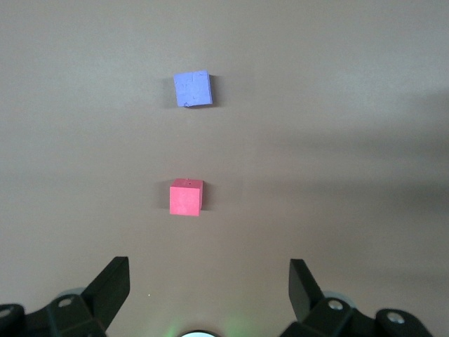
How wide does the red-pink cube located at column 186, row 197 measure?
~6.5 centimetres
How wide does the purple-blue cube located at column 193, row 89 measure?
~6.7 centimetres
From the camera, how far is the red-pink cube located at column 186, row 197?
~54.4 centimetres
